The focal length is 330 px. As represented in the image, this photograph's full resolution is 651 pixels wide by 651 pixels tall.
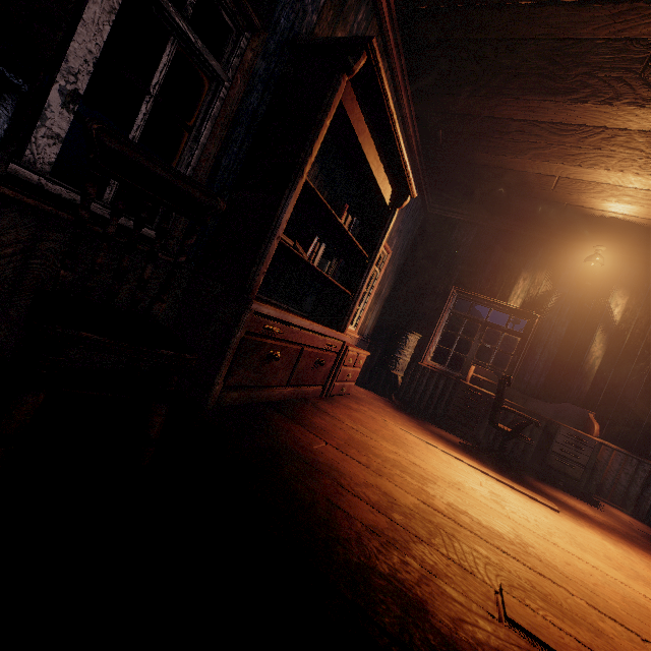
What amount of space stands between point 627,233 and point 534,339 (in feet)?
6.74

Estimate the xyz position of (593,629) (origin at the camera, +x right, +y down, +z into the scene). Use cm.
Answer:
(130, 147, 158)

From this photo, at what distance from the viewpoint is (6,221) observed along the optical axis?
57.5 inches

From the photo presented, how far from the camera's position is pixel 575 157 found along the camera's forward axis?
4.04 meters

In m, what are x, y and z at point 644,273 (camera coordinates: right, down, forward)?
(5.15, -0.85, 5.25)

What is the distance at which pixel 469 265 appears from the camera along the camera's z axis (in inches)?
249

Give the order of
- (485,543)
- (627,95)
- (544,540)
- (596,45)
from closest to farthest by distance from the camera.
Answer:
(485,543)
(544,540)
(596,45)
(627,95)

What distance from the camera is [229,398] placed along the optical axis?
2.38 meters

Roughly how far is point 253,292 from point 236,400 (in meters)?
0.85

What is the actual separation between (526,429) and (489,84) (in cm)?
507

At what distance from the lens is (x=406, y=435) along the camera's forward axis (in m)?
3.80

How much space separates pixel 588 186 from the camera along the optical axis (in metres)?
4.42

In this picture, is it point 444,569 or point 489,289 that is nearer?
point 444,569

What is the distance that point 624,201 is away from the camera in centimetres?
442

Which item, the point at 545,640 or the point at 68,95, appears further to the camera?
the point at 68,95

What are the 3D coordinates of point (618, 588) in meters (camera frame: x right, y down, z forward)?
(1.95, 1.74, 2.16)

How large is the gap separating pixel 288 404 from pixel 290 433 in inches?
27.3

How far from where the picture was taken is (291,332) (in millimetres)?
2785

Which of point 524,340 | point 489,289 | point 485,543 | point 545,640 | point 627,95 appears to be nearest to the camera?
point 545,640

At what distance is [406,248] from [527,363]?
3086 millimetres

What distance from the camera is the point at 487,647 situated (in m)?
1.18

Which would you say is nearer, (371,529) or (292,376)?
(371,529)

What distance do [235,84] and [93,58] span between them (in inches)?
32.4
